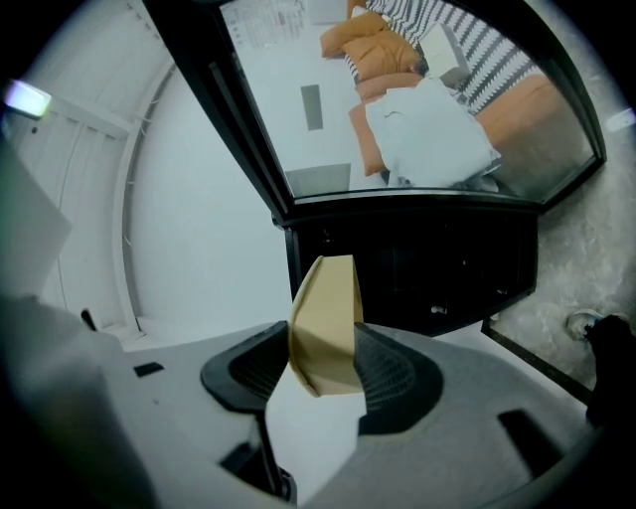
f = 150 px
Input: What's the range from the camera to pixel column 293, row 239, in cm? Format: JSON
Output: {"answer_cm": 36.0}
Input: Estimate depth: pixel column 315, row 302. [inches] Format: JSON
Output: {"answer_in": 4.2}
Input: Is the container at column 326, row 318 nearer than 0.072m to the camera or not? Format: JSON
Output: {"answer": false}
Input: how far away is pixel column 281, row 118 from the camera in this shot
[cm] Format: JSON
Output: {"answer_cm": 14.2}
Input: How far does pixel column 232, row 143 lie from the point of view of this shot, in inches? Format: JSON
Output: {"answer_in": 5.4}
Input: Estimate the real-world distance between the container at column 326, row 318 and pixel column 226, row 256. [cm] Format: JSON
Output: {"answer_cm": 82.4}
